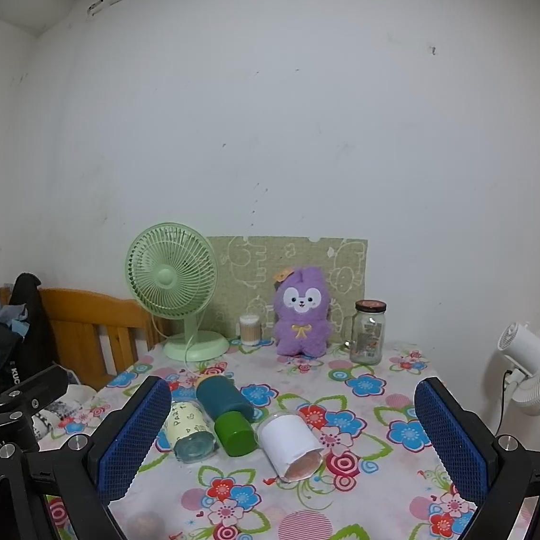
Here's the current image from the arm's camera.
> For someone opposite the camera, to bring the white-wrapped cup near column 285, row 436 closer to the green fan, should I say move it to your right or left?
right
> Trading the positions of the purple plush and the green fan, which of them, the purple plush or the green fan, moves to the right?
the green fan
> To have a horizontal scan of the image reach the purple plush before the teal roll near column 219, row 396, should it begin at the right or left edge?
right
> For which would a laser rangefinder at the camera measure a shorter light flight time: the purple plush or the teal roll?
the teal roll
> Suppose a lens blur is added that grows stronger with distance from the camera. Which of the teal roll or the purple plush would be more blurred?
the purple plush
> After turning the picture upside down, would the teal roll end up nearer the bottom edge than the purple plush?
no
